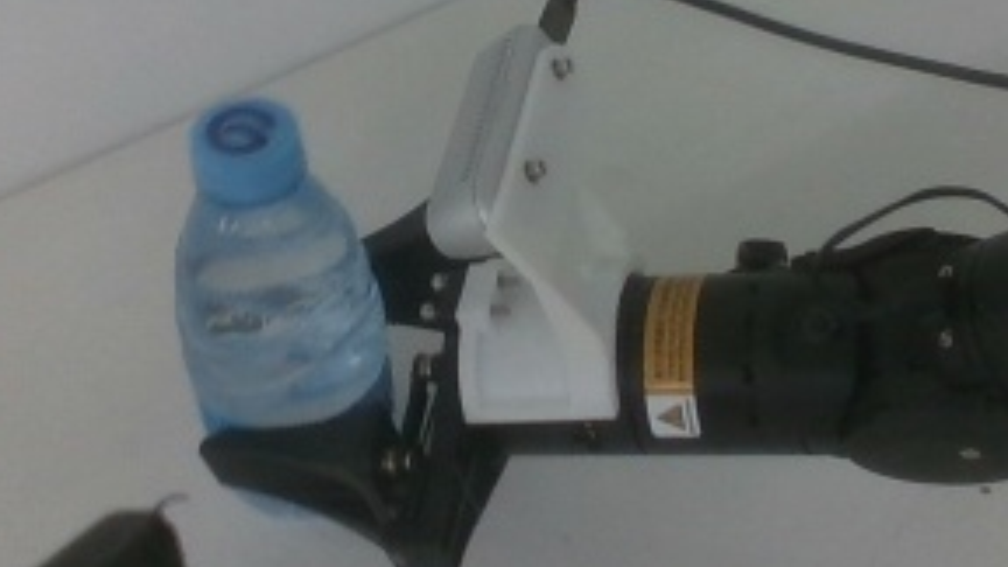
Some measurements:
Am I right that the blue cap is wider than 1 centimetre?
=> yes
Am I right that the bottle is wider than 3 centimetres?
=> yes
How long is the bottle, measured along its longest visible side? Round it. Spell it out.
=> ten centimetres
